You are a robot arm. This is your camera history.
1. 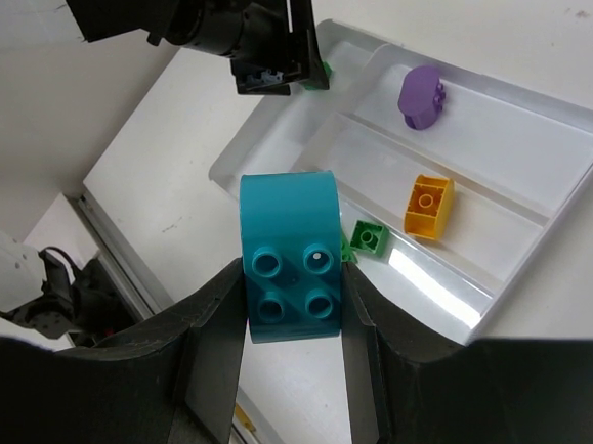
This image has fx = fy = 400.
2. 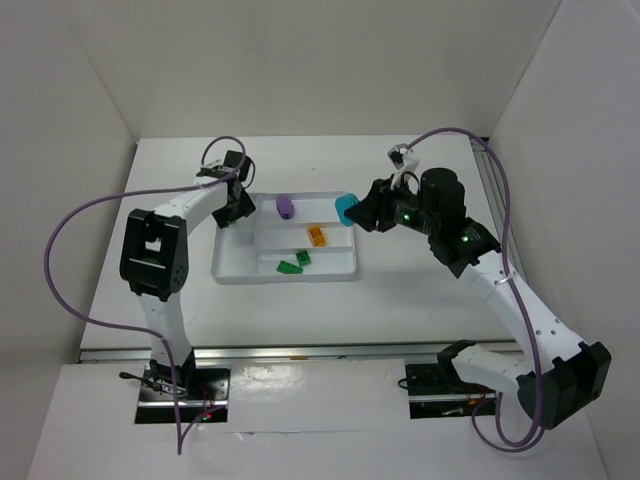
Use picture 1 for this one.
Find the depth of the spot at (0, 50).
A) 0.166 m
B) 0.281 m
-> B
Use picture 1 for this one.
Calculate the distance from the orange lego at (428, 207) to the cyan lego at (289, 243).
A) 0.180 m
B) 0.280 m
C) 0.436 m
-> B
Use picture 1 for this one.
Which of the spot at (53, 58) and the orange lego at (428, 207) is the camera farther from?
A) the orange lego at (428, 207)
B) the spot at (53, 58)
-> B
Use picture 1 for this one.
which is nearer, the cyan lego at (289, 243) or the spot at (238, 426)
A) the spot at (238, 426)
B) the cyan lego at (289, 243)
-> B
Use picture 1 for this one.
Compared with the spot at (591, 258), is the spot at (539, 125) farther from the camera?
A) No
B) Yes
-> B
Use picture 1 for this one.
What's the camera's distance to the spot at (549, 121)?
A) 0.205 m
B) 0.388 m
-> B
